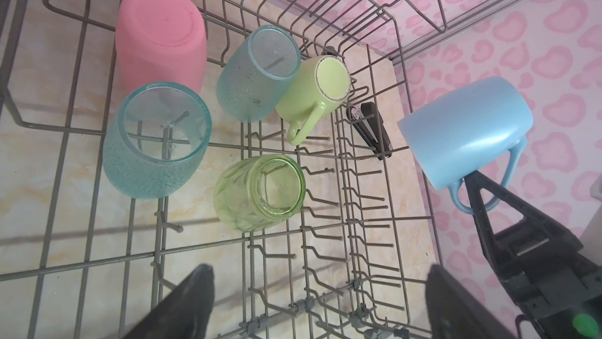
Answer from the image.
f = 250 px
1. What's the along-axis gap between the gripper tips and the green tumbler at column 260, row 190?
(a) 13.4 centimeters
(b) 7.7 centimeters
a
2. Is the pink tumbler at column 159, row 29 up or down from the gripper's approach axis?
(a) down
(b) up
b
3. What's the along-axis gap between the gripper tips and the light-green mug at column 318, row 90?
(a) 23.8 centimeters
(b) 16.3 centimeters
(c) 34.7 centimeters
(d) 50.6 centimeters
a
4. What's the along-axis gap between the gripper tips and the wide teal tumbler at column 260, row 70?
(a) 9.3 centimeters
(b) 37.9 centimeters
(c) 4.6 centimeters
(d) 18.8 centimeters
d
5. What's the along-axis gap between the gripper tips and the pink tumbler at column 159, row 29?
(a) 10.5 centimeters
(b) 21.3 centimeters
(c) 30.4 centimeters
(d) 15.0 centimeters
d
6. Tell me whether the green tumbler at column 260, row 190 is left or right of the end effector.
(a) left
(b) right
a
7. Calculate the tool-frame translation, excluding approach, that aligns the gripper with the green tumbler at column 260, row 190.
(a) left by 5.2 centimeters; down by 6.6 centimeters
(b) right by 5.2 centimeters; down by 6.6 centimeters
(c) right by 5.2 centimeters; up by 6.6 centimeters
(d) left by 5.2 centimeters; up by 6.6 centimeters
a
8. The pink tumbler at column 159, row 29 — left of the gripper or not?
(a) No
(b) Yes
b
